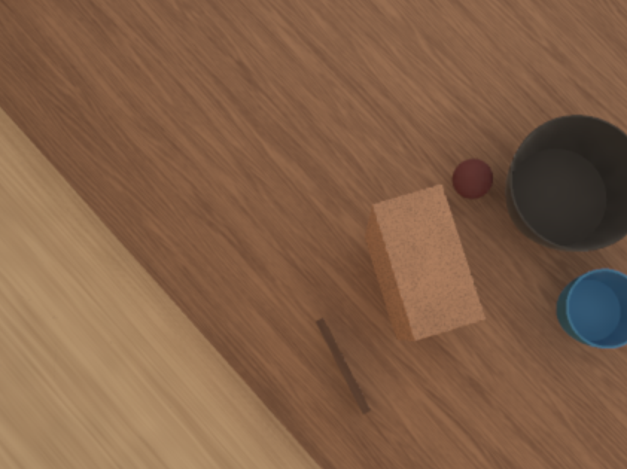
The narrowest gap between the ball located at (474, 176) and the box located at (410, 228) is 6.6 centimetres.
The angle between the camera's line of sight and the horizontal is 79 degrees.
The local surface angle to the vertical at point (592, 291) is 90 degrees.
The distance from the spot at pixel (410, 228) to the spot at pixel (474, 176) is 21.1 centimetres.
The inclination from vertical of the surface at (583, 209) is 90 degrees.
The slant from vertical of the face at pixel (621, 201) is 14 degrees.
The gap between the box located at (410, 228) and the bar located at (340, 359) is 7.8 centimetres.
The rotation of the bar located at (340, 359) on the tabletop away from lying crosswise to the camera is 63 degrees.
